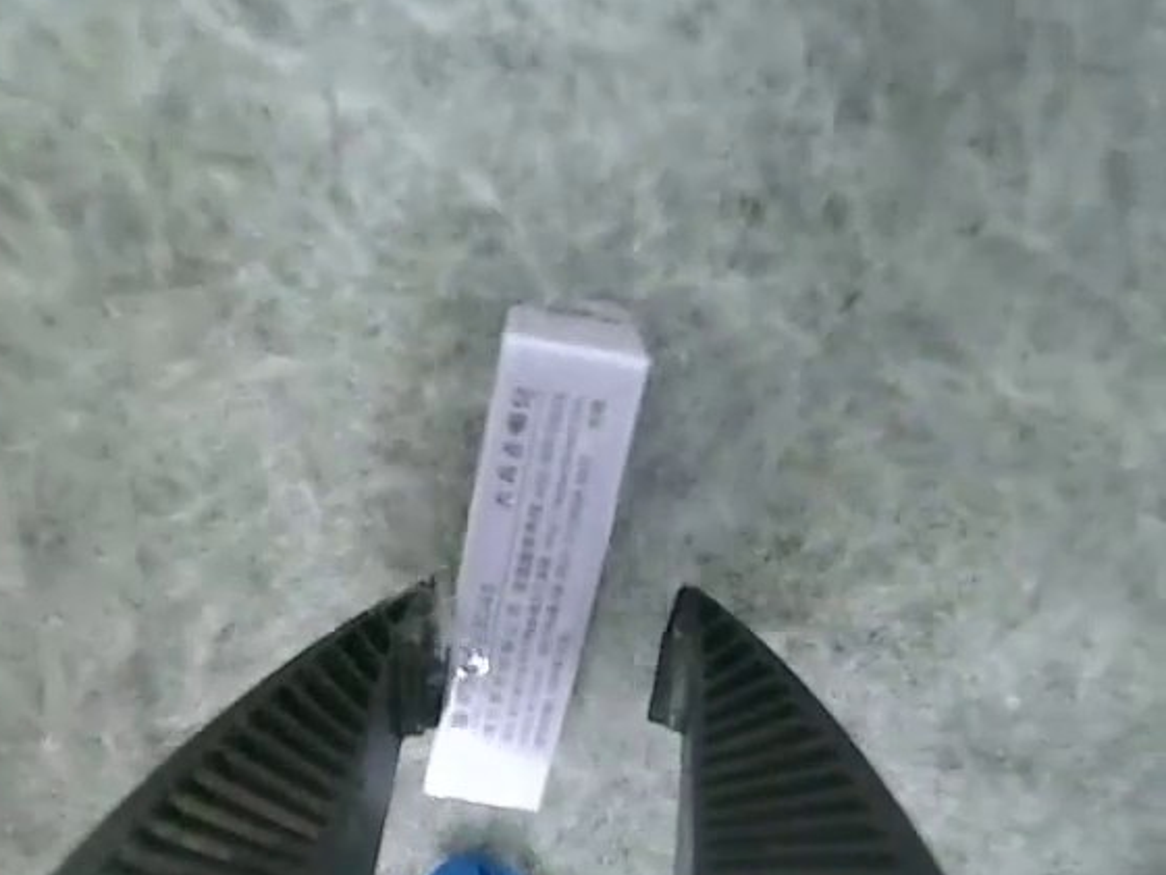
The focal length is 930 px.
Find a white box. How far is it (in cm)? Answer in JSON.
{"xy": [553, 508], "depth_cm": 11.0}
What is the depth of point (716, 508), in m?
0.121
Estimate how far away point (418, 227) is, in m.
0.113
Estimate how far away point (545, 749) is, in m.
0.123
